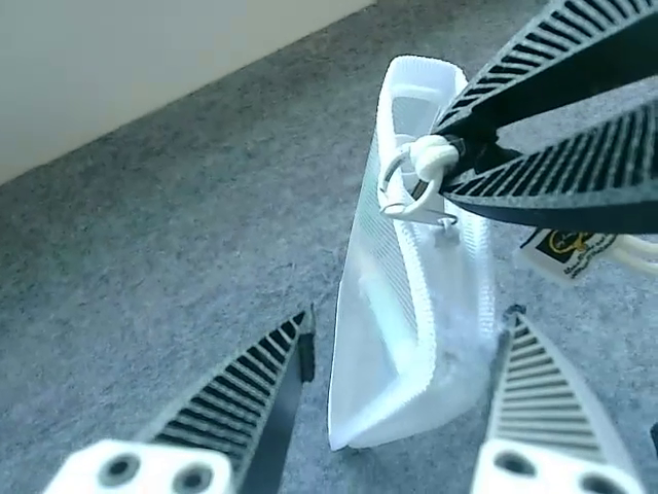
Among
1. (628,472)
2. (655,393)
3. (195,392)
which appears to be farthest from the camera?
(655,393)

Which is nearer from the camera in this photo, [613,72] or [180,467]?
[180,467]

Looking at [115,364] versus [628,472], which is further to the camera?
[115,364]

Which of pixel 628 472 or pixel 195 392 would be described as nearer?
pixel 628 472

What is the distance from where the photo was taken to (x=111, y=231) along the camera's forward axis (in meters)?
0.429

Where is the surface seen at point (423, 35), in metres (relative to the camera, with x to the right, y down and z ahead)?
(0.106, -0.232, 0.516)

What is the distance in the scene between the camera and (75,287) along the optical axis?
40.0 cm

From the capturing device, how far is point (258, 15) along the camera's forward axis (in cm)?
56.3

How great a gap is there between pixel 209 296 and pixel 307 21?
1.260 feet

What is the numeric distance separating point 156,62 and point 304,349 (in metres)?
0.511

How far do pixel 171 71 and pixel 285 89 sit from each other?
150 millimetres

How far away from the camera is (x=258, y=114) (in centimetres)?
48.5

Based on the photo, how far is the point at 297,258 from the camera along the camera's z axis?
14.92 inches

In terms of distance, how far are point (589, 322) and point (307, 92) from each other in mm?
340

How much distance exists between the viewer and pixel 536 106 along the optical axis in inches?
5.24

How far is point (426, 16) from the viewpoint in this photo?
1.748 ft

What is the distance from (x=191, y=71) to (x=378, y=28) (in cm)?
22.5

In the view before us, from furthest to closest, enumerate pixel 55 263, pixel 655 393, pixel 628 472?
pixel 55 263 → pixel 655 393 → pixel 628 472

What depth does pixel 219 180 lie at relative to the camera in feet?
1.452

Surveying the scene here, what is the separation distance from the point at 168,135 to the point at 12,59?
0.160 metres

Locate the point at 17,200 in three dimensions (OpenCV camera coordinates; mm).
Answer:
(-312, -46, 470)

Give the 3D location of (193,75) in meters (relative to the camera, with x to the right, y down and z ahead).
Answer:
(-0.161, -0.204, 0.560)

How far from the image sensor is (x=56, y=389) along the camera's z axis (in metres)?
0.349
